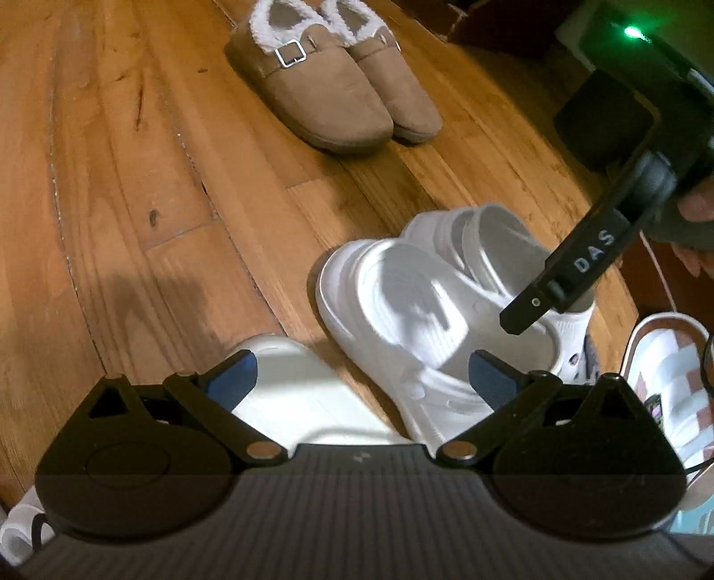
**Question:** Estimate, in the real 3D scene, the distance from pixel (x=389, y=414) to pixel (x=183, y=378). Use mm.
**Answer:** around 205 millimetres

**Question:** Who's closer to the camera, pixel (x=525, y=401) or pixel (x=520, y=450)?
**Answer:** pixel (x=520, y=450)

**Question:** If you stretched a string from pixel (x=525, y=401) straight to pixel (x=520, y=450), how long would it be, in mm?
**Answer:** around 24 millimetres

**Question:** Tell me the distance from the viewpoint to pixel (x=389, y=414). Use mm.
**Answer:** around 263 millimetres

